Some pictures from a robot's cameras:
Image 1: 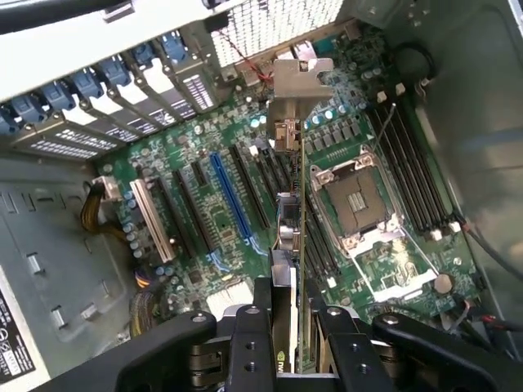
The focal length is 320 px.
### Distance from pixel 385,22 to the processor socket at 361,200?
0.162m

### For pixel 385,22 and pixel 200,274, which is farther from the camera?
pixel 200,274

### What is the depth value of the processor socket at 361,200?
0.328m

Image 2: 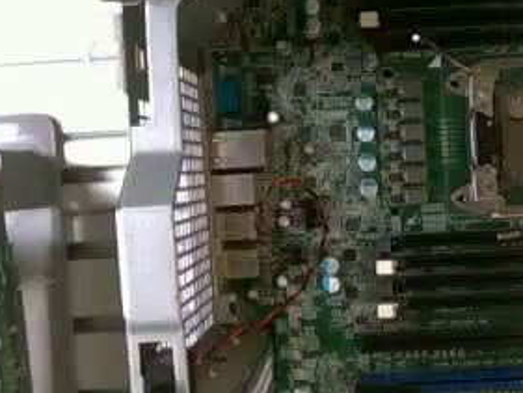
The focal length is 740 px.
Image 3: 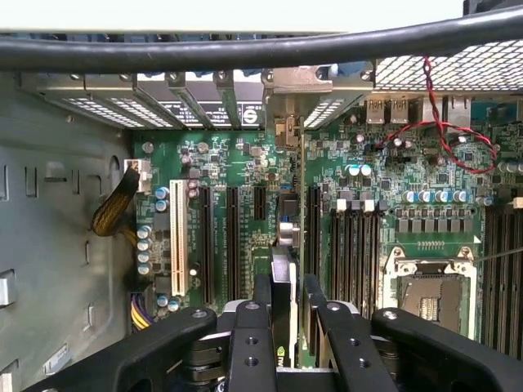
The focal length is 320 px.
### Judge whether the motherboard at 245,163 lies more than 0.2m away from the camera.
yep

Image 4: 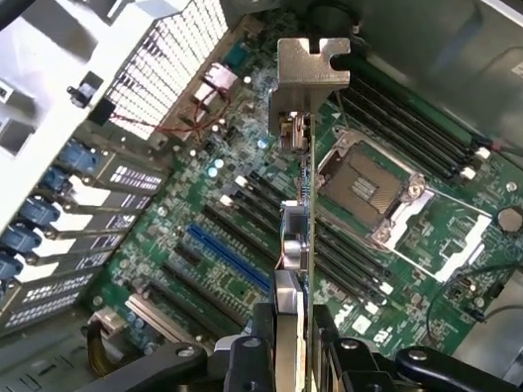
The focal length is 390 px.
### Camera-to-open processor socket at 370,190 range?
0.332m

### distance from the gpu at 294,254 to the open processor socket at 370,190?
0.197m

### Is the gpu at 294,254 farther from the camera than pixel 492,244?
nope

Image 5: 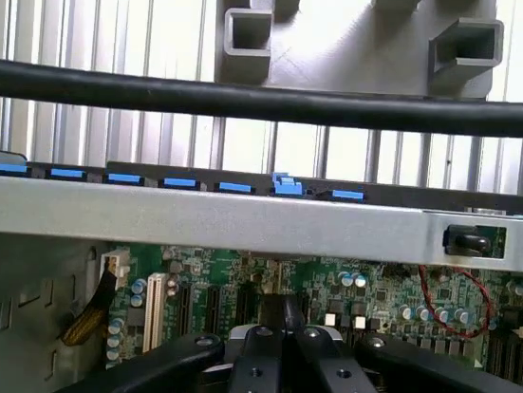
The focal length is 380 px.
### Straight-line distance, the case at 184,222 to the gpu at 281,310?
0.052m

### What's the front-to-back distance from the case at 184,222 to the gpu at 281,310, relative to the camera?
0.026m

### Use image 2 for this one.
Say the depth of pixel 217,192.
0.337m

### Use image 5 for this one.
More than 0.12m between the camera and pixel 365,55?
yep

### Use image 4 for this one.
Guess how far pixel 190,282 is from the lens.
0.334m

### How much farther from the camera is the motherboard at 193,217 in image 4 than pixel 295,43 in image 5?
0.066m

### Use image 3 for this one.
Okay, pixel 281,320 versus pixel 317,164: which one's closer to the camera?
pixel 281,320

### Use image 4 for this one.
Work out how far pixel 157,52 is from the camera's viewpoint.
0.247m

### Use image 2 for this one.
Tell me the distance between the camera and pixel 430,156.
0.349m

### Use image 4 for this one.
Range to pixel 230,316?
0.329m

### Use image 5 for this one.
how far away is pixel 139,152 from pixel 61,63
0.090m

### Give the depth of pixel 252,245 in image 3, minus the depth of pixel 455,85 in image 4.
-0.038m

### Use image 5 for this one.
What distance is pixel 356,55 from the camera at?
0.283m

